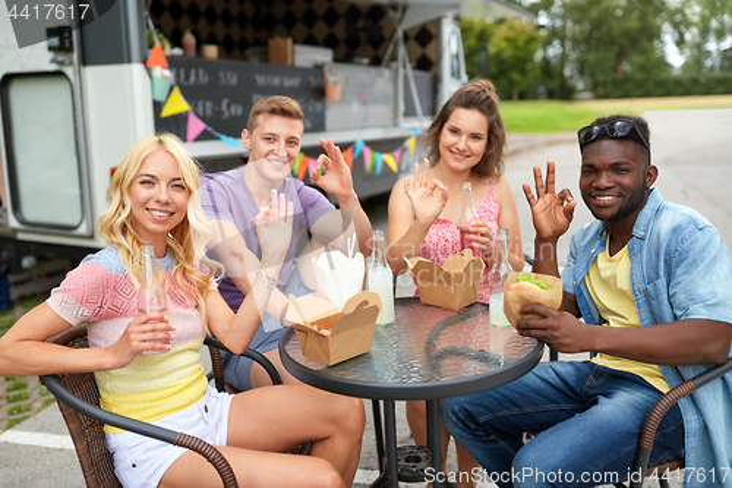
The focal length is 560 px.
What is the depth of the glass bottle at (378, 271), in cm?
177.4
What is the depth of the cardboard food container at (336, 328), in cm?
148.6
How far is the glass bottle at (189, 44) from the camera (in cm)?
562.1
